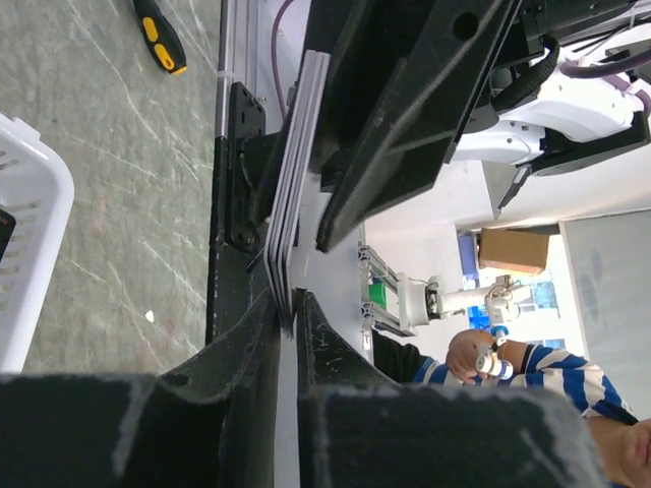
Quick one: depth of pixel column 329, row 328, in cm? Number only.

10.6

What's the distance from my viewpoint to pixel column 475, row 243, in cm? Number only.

254.9

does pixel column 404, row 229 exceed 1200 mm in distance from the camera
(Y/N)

Y.

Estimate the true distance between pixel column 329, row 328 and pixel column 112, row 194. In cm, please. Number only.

27.2

